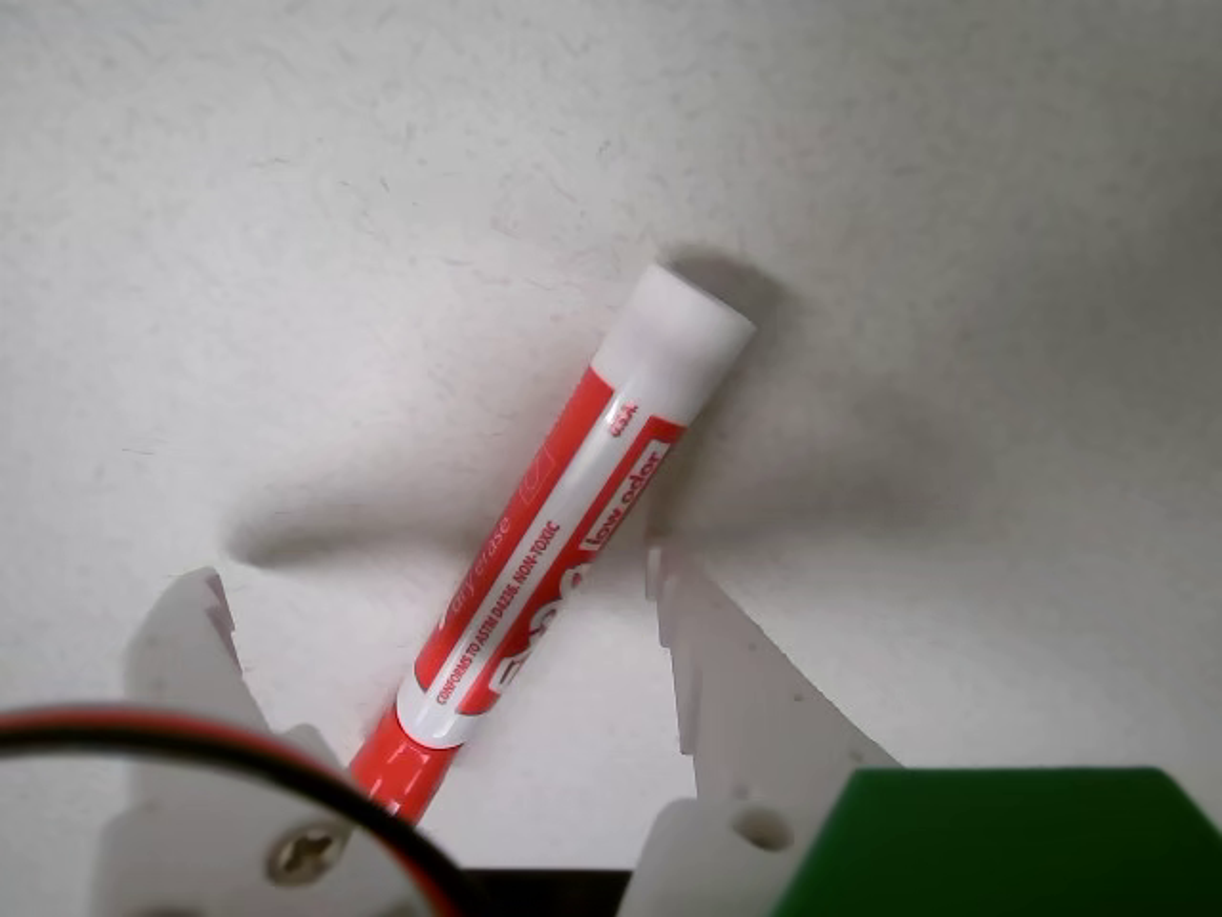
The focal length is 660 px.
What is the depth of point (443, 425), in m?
0.101
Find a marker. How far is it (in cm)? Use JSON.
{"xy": [676, 339], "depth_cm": 8.8}
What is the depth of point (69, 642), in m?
0.108
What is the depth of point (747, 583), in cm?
12.0
